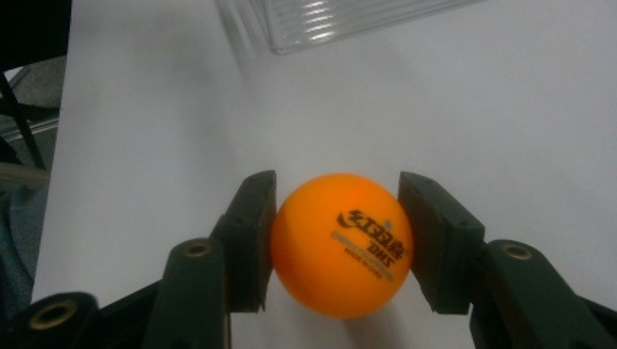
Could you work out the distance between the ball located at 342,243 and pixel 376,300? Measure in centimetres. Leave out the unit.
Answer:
1.5
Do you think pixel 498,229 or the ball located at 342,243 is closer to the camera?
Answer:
ball located at 342,243
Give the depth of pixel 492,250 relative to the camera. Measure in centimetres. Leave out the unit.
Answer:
6.3
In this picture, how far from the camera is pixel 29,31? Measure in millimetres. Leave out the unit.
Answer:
1060
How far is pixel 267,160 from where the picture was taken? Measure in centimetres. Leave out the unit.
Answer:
16.7
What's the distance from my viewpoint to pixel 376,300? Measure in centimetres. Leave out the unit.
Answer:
6.6
